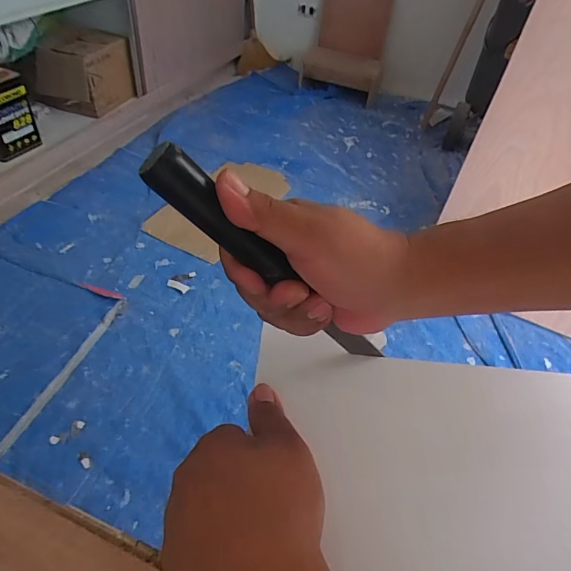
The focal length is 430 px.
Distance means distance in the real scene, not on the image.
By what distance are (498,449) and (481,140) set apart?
3.561ft

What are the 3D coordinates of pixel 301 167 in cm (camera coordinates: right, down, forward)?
(6.5, -46.4, 171.1)

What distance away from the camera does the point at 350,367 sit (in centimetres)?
32.5

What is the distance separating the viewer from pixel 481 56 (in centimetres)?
167.1

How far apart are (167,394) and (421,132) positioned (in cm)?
159.8

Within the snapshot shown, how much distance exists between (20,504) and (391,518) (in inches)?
9.09

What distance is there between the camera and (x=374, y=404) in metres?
0.319

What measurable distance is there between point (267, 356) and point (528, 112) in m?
1.180

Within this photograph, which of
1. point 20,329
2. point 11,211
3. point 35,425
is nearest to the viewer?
point 35,425

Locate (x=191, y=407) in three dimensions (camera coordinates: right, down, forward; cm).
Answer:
(-21.4, 27.7, 98.4)

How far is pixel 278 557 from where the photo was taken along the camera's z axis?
0.184 m

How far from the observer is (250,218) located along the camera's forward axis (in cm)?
23.2

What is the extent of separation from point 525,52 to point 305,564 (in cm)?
133.2

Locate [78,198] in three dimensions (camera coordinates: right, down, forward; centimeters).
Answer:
(-72.7, -30.4, 152.1)

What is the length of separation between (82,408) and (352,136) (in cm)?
149.7

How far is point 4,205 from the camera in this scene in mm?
1504

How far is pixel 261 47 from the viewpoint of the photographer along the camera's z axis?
2395 millimetres

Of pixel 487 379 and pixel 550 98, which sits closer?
pixel 487 379

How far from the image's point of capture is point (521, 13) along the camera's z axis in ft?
5.287

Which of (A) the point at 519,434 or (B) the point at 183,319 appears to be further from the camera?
(B) the point at 183,319

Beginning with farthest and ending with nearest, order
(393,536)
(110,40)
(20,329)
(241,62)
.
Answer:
(241,62) → (110,40) → (20,329) → (393,536)

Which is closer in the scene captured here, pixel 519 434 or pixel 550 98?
pixel 519 434

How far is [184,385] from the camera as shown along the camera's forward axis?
1026 mm
